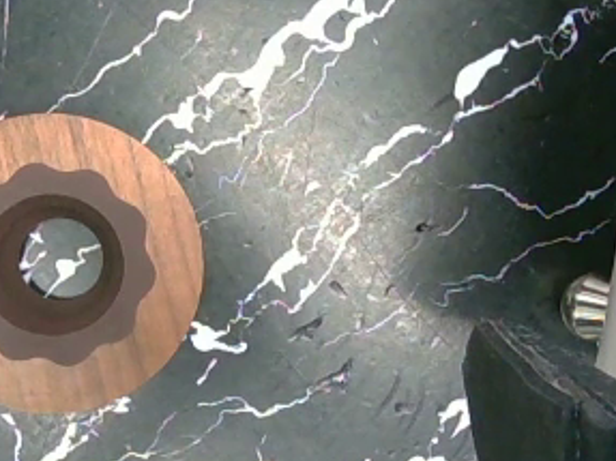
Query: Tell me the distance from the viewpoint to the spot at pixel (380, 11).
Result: approximately 31.2 cm
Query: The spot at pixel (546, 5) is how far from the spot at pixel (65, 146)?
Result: approximately 18.4 cm
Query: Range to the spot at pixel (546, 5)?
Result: approximately 32.0 cm
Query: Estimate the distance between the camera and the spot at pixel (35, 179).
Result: approximately 27.3 cm
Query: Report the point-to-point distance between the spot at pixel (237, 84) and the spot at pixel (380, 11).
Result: approximately 5.9 cm
